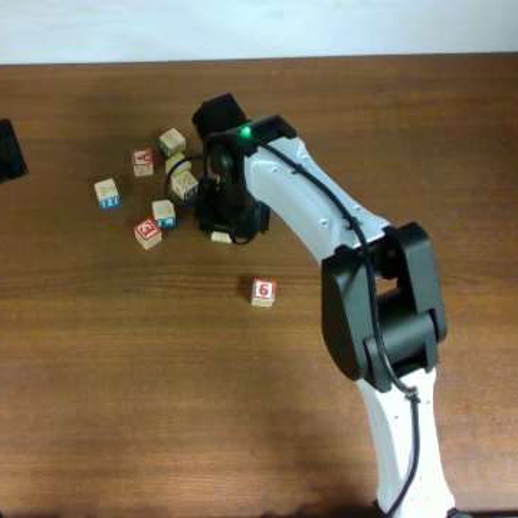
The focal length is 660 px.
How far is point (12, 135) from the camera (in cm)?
73.3
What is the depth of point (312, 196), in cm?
62.1
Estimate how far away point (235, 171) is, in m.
0.72
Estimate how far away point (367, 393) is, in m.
0.61
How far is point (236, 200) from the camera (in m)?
0.81
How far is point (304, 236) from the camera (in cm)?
64.4
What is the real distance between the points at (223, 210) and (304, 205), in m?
0.24
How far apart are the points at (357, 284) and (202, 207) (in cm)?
35.8
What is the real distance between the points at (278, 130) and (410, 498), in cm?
39.9
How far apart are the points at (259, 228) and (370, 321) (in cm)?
33.2
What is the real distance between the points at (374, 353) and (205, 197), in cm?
37.5
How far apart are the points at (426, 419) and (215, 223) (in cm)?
36.9
